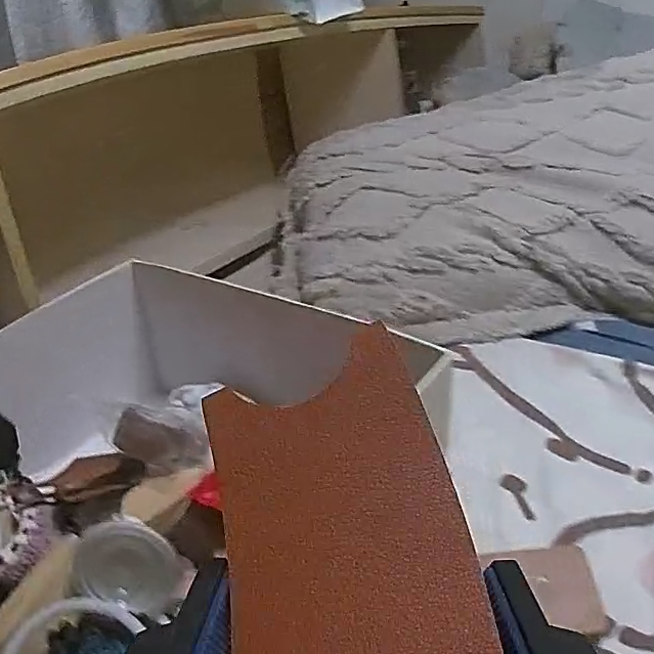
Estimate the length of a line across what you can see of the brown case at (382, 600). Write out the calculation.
True size ≈ 4.2 cm
Edge pixels: (229, 610), (487, 594)
Apparent size = √((487 - 229)² + (610 - 594)²) = 258 px
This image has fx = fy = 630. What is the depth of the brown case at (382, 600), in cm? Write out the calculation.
Distance = focal length · true size / apparent size = 630 · 4.2 / 258 = 10.3 cm
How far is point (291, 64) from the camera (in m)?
1.009
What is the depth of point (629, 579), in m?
0.325
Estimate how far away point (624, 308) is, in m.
0.559
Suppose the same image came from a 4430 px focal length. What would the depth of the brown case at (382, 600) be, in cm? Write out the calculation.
Distance = focal length · true size / apparent size = 4430 · 4.2 / 258 = 72.1 cm
